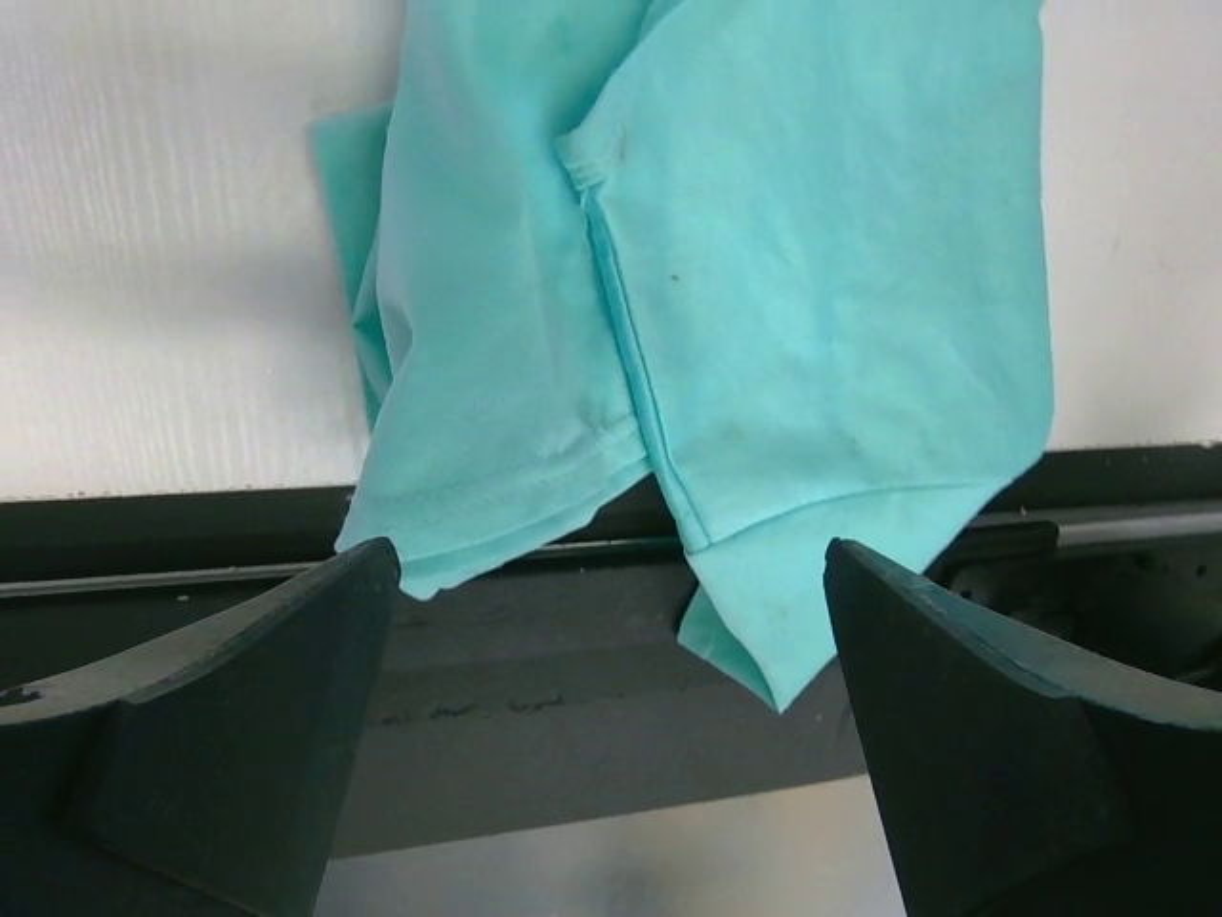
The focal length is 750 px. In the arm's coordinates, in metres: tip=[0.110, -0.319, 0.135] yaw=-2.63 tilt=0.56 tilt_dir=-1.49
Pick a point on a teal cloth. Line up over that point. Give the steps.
Teal cloth: pixel (791, 272)
Spot straight below the gripper: (547, 440)
Error right in the picture ≈ 0.087 m
Error up in the picture ≈ 0.040 m
Picture right, in the arm's axes = (cos(yaw), sin(yaw)) = (cos(-2.63), sin(-2.63)) = (-0.872, -0.490)
Picture up, in the arm's axes = (-sin(yaw), cos(yaw)) = (0.490, -0.872)
Move = error right × picture right + error up × picture up = 0.087 × (-0.872, -0.490) + 0.040 × (0.490, -0.872) = (-0.056, -0.078) m
Target = tip + move = (0.110, -0.319) + (-0.056, -0.078) = (0.054, -0.397) m
Distance to move = √((-0.056)² + (-0.078)²) = 0.096 m
Already lined up (within 0.02 m)? 0.096 ≥ 0.02, so no
